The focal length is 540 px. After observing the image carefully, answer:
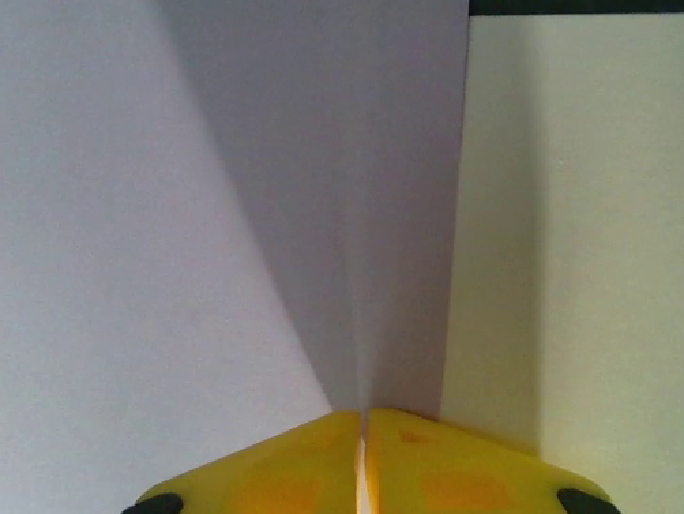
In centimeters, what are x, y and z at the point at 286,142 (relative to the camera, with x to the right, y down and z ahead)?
(-0.9, -1.9, 8.9)

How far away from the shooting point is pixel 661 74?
0.056 meters

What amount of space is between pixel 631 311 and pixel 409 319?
3.1cm

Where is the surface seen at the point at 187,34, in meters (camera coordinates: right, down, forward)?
(-0.028, -0.040, 0.096)

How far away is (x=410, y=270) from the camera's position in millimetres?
81

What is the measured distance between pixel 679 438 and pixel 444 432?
0.098 ft

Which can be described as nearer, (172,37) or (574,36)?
(574,36)

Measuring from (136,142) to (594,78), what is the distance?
89 millimetres

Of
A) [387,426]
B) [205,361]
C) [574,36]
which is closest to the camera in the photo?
[574,36]

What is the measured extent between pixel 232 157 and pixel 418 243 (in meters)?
0.039

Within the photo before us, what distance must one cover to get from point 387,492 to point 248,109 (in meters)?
0.063

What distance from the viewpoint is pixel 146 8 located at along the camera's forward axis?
10.0 cm

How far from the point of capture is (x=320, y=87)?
8.2 cm

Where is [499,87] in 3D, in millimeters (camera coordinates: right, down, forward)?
(20, -21, 66)

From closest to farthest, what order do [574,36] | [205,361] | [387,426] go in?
[574,36], [387,426], [205,361]

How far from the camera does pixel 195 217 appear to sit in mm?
107

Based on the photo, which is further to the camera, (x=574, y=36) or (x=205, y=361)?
(x=205, y=361)

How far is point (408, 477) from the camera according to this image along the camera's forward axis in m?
0.068

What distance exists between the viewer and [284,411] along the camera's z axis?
0.107 metres

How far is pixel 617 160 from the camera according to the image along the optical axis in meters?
0.060

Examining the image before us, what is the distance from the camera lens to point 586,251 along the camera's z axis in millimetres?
65

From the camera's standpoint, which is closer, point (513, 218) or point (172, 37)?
point (513, 218)

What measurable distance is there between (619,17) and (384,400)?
6.5 centimetres
